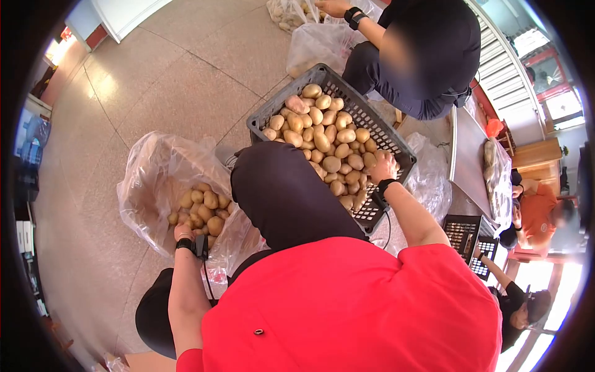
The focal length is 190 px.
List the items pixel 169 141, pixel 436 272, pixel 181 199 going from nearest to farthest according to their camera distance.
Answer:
pixel 436 272, pixel 169 141, pixel 181 199

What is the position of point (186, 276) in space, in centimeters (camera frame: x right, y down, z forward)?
(-25.5, 19.2, 33.2)

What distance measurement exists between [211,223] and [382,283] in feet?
1.860

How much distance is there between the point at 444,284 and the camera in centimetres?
15.6

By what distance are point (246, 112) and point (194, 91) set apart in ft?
0.973

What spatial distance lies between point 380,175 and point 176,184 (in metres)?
0.736

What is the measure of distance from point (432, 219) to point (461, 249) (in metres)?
0.707

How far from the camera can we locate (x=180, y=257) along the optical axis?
37.2cm

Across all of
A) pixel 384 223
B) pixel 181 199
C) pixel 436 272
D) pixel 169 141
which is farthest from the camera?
pixel 384 223

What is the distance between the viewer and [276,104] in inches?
21.01

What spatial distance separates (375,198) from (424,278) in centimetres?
38.0

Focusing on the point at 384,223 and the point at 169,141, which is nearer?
the point at 169,141

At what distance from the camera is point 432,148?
0.816 m

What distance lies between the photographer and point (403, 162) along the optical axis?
2.004ft

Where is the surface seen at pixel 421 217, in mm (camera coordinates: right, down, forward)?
(265, 61, 360)

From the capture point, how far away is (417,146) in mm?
827

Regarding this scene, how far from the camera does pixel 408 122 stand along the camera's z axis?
3.097 feet

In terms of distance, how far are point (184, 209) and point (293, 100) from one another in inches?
22.77

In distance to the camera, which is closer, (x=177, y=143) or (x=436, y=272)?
(x=436, y=272)

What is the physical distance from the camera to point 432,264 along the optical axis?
8.14 inches

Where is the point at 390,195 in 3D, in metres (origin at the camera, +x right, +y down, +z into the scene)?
(0.236, 0.014, 0.468)

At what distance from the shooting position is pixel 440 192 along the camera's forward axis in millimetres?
829
